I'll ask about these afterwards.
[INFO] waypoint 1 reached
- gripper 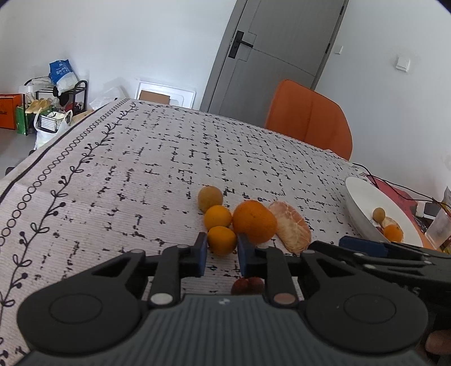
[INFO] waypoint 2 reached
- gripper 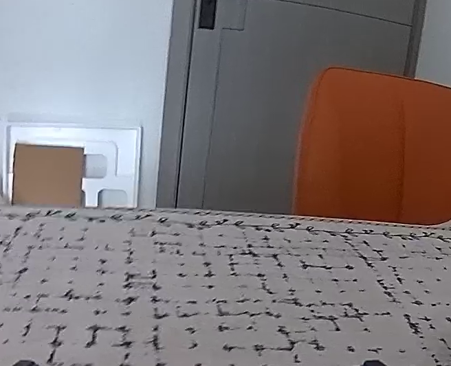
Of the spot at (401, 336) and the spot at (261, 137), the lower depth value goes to the spot at (401, 336).
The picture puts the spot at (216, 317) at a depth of 36 cm.
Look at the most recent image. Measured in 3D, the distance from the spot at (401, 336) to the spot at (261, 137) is 145 cm.
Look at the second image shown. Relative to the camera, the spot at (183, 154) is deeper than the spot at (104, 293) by 139 cm.
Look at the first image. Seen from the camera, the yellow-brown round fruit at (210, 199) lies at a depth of 20 cm.
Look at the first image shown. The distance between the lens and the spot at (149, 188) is 21 cm.
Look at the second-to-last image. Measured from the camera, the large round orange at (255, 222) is 18 cm away.
